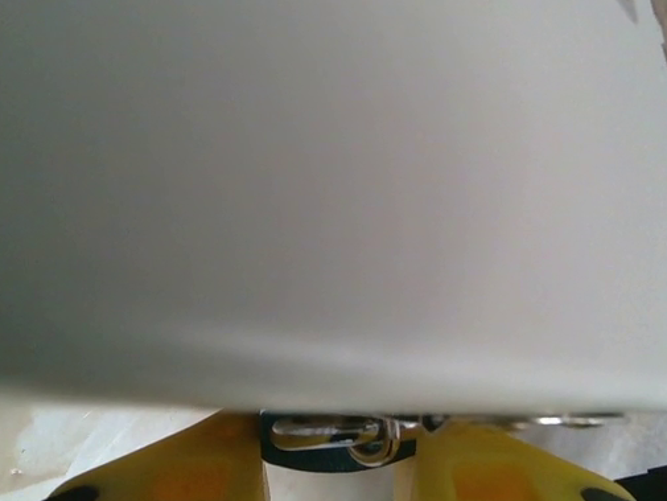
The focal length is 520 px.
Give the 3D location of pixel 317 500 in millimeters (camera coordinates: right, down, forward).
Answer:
(-5, 85, 177)

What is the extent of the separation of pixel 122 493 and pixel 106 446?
0.075 meters

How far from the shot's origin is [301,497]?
6.79 inches

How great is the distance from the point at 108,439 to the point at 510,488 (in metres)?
0.100

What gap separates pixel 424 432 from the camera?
0.081 meters

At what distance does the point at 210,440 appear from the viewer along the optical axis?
0.076 meters

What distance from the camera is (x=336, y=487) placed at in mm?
183

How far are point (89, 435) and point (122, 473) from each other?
68mm

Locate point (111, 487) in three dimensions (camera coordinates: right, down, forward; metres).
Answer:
(-0.027, 0.029, 0.064)

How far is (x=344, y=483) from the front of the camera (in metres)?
0.185

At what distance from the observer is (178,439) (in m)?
0.076

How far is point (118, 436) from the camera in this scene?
0.130 meters

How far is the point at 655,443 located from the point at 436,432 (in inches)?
18.91

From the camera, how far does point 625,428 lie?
399 mm

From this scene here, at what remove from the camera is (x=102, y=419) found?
0.419 feet

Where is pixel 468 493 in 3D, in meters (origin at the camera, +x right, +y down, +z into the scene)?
(0.019, 0.034, 0.072)
